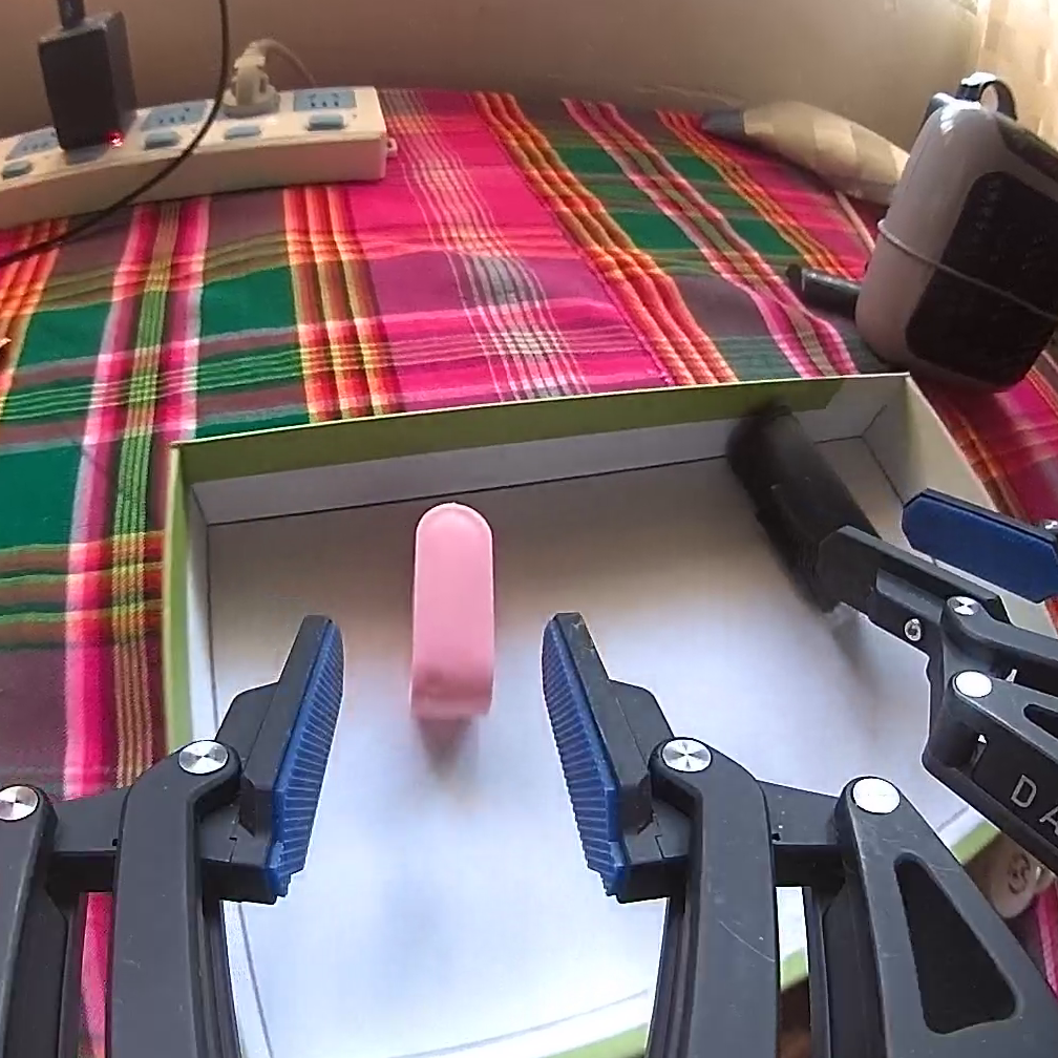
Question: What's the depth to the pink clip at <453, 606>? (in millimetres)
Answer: ~139 millimetres.

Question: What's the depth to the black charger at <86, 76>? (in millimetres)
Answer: ~237 millimetres.

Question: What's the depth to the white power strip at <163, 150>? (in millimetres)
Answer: ~265 millimetres.

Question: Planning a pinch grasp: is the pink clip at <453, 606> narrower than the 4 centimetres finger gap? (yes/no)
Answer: Yes.

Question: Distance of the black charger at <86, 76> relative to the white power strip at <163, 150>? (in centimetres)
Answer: ~6.0 centimetres.

